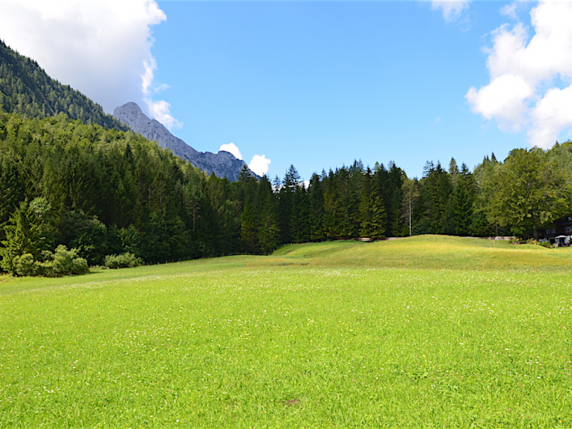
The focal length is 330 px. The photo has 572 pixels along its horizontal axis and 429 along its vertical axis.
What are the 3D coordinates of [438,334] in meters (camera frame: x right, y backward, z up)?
(5.93, -13.05, -4.69)

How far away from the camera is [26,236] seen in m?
51.5

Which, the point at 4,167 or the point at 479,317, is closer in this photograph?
the point at 479,317

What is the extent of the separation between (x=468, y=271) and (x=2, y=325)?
36.8 meters

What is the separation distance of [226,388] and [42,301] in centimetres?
2091

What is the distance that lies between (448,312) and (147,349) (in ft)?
44.4

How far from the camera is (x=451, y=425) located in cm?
768

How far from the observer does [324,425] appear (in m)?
7.76

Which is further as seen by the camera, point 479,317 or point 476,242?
point 476,242

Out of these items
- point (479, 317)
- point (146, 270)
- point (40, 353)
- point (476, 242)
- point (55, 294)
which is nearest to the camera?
point (40, 353)

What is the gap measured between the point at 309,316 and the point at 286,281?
1176 centimetres

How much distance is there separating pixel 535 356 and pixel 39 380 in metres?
15.9

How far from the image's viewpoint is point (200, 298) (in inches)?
853

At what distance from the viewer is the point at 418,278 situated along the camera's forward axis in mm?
26766

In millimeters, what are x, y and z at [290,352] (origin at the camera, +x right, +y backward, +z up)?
(128, -11757, -4923)

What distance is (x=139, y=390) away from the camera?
9.53 m

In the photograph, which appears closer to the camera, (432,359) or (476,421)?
(476,421)

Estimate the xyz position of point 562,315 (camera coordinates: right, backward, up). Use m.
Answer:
(12.13, -14.92, -4.44)

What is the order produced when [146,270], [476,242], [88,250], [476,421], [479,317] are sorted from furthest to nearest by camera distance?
[476,242], [88,250], [146,270], [479,317], [476,421]

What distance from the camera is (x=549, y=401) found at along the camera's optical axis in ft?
27.6

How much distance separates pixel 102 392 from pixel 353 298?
14.1 meters

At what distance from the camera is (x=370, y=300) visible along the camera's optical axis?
1919cm

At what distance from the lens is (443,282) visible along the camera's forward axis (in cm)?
2474
